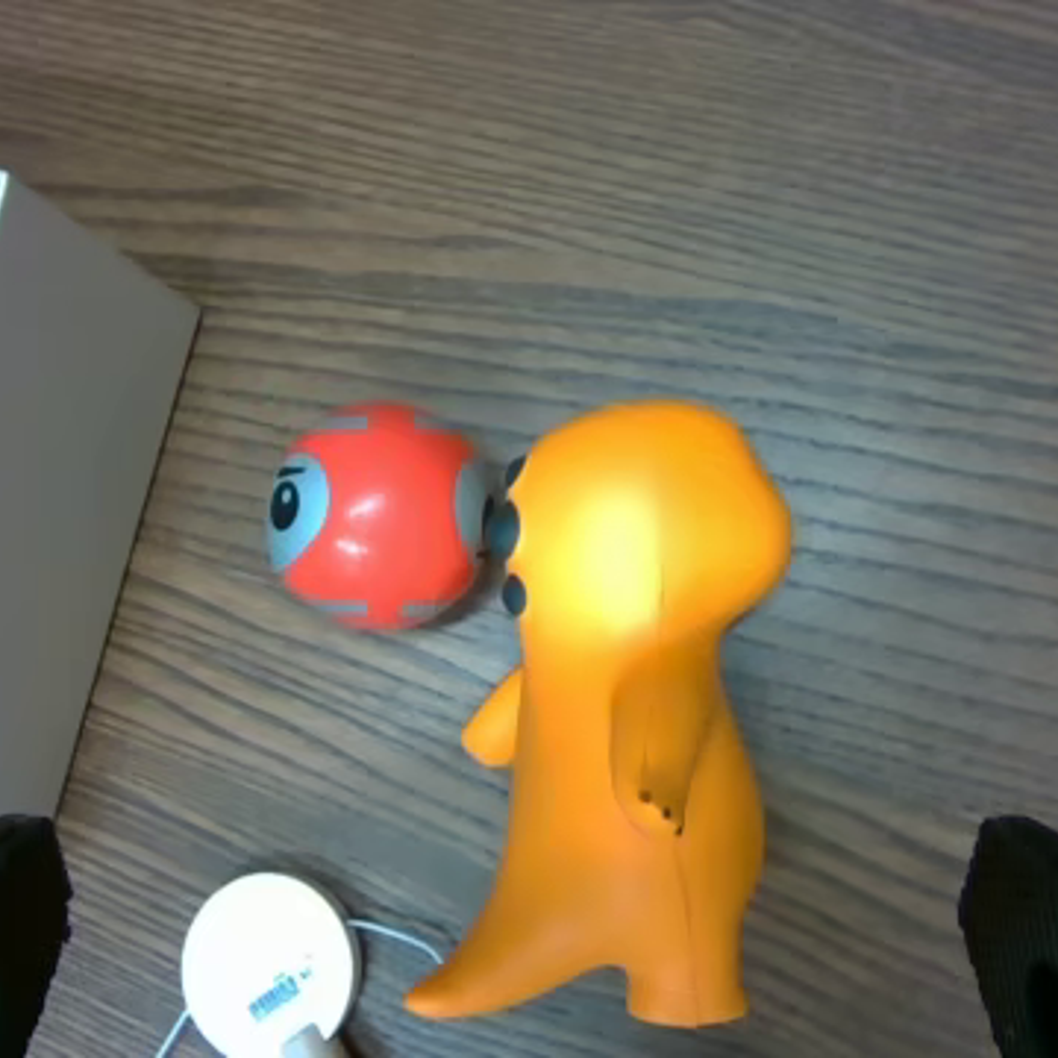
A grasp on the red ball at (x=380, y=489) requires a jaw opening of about 5.3 cm.
